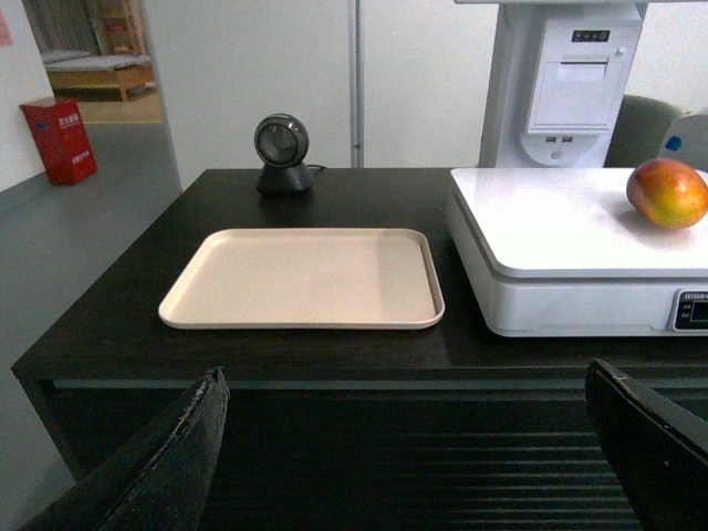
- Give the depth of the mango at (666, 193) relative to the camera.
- 42.2 centimetres or so.
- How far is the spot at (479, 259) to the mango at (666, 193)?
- Somewhere around 18.4 centimetres.
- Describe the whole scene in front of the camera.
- A dark table holds a shallow, empty cream tray and, to its right, a white weighing scale with a round red and yellow fruit on its platform. A small black webcam-like device stands behind the tray, and a red box sits on the grey floor to the left. Two dark gripper fingers reach in from the bottom of the view, and a white partition stands behind the table.
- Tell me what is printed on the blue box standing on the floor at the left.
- The box there is red, not blue; its small light markings aren't readable.
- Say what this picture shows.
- It shows a dark table with an empty cream tray and a white scale holding a red and yellow fruit, seen from above a gripper's dark fingers.
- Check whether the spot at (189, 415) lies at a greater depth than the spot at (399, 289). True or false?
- False
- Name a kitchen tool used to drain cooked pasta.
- A colander.
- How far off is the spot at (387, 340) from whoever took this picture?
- Depth: 43.6 centimetres.
